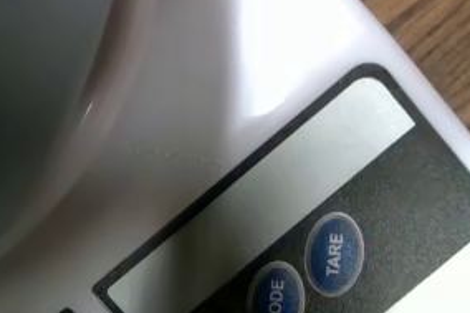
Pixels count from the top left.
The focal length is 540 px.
- the TARE button @ (336, 237) grip opening: 1 centimeter.
